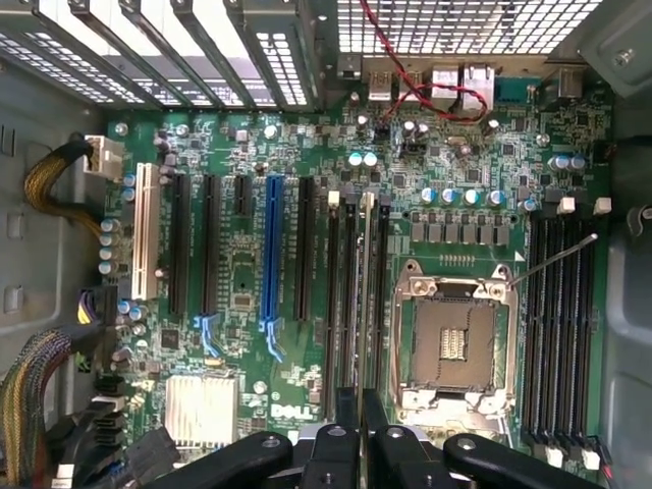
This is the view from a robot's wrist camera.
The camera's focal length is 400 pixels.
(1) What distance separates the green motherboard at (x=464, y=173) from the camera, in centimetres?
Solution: 25
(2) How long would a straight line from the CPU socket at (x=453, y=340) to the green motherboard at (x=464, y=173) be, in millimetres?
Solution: 105
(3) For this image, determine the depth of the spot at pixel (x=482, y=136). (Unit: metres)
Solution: 0.25
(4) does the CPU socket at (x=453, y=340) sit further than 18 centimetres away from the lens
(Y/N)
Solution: Y
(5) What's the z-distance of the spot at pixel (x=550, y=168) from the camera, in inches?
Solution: 10
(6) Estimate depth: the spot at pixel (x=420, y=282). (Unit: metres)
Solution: 0.25
